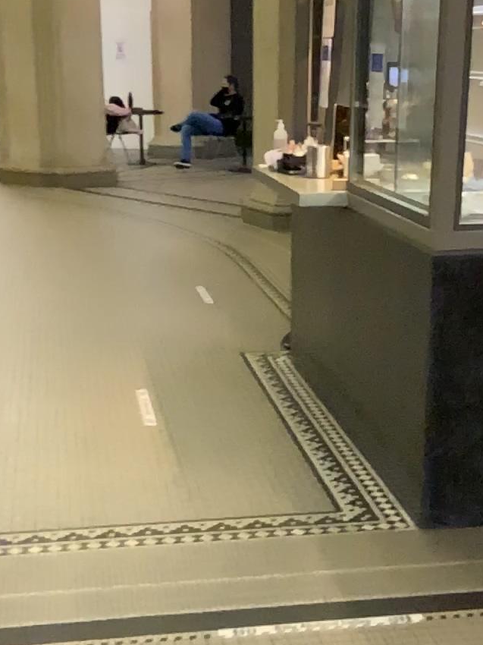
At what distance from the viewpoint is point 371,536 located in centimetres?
402

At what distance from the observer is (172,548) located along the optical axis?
3925mm

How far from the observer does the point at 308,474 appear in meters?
4.60

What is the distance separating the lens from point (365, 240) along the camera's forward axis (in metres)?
4.64

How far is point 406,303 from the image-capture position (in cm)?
436

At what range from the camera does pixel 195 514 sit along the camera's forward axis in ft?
13.8
